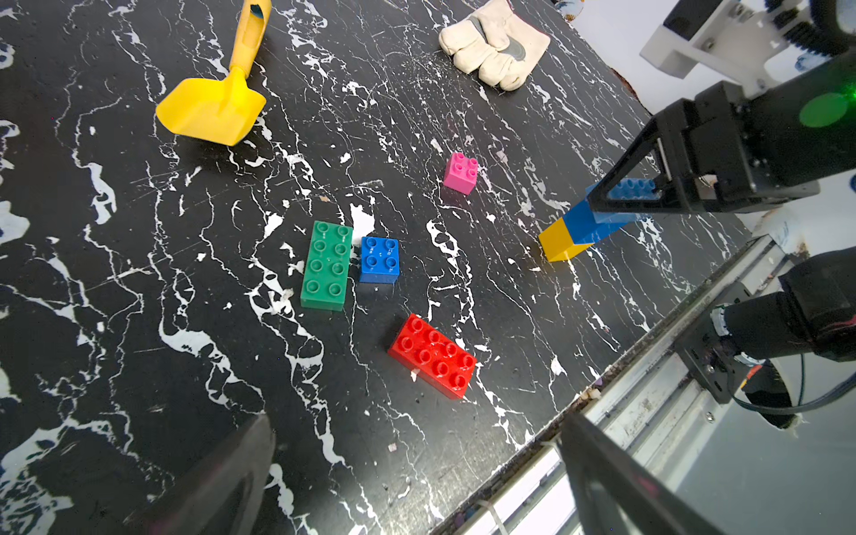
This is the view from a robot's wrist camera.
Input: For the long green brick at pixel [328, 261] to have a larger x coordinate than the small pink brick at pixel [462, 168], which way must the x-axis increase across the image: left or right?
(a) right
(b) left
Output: b
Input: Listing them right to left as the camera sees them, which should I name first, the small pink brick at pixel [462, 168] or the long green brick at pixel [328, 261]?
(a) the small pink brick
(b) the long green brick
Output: a
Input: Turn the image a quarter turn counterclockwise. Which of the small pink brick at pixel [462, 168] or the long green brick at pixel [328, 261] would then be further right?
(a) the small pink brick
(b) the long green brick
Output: b
